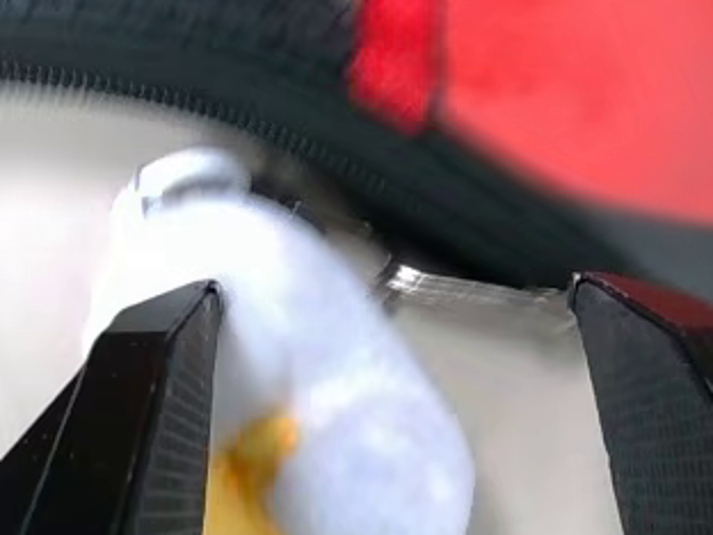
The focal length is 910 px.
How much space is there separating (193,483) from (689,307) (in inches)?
1.98

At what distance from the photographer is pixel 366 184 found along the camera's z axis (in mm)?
126

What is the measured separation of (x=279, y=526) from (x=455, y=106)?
64 millimetres

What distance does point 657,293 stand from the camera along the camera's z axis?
0.312 feet

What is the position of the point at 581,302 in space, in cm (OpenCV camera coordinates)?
(2.5, 0.4, 10.3)

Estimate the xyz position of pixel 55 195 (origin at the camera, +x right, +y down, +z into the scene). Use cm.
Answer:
(-4.6, -1.1, 13.5)

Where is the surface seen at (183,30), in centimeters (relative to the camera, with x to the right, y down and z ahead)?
(-2.4, -3.2, 12.1)

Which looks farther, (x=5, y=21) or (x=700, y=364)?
(x=5, y=21)

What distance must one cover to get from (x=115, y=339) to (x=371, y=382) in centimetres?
3.7

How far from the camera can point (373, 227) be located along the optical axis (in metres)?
0.132

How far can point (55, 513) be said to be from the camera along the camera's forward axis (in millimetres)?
64

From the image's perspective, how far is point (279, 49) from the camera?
0.122 metres

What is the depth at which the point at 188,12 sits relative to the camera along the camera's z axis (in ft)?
0.397

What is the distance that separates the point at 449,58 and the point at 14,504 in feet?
0.296

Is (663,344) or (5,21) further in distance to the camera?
(5,21)

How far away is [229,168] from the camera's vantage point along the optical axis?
12.8cm

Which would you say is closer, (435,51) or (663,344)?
(663,344)

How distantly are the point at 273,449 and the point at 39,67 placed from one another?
6.2 cm

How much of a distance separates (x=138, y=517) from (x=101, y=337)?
0.067 ft

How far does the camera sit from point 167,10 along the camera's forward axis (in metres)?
0.121

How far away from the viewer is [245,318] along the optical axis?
4.16 inches
